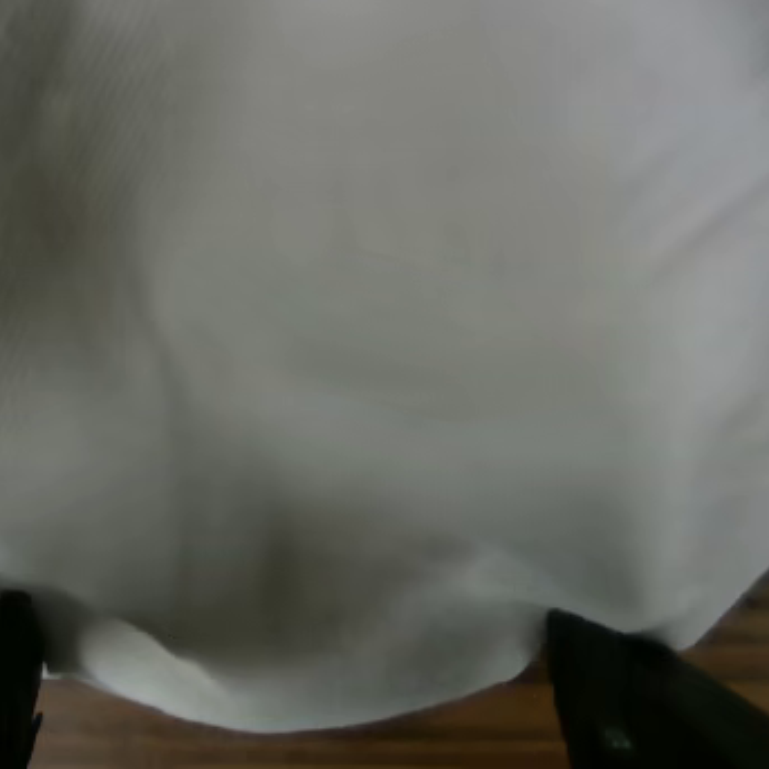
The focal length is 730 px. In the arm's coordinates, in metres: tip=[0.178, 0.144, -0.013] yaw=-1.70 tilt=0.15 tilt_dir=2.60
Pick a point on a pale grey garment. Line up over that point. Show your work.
Pale grey garment: pixel (326, 310)
Spot straight below the gripper: (309, 630)
Error right in the image ~ 0.002 m
Error up in the image ~ 0.050 m
Image right, in the arm's axes = (cos(yaw), sin(yaw)) = (cos(-1.70), sin(-1.70)) = (-0.129, -0.992)
Image up, in the arm's axes = (-sin(yaw), cos(yaw)) = (0.992, -0.129)
Move = error right * image right + error up * image up = 0.002 * (-0.129, -0.992) + 0.050 * (0.992, -0.129) = (0.049, -0.008) m
Goal = tip + move = (0.178, 0.144) + (0.049, -0.008) = (0.227, 0.136) m
Length of the move = sqrt(0.049**2 + (-0.008)**2) = 0.050 m
Lined up to begin with (within 0.02 m)? 0.050 >= 0.02, so no
